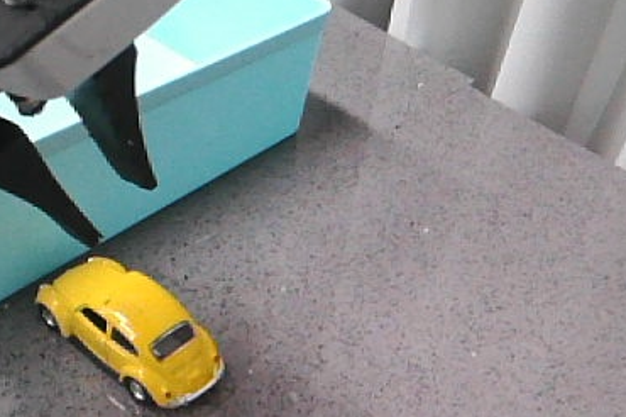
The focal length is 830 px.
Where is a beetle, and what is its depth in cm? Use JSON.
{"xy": [131, 329], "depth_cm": 40.8}
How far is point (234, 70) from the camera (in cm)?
49.6
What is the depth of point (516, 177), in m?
0.62
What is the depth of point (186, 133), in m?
0.50
